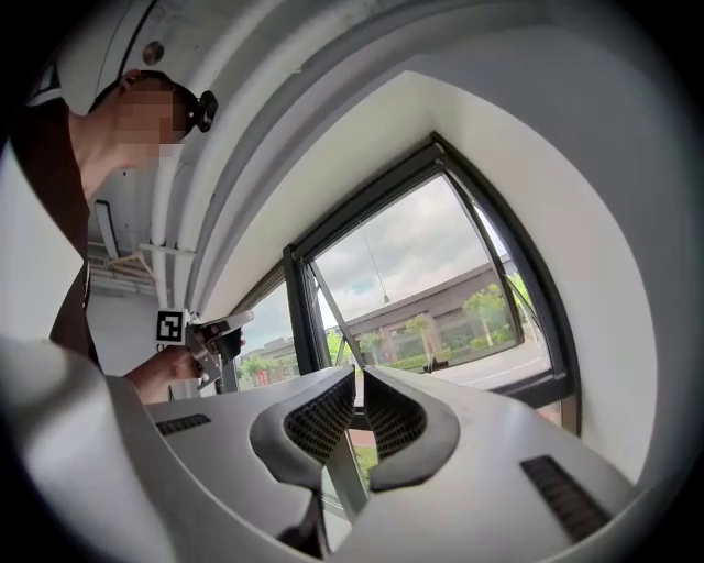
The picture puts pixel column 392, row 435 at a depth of 69mm.
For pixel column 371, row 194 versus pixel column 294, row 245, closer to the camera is pixel column 371, row 194.
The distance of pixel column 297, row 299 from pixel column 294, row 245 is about 306mm.
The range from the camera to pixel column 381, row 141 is 485mm.
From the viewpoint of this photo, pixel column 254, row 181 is 625mm away.
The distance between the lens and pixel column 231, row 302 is 1262mm.
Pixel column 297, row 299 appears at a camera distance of 751mm.
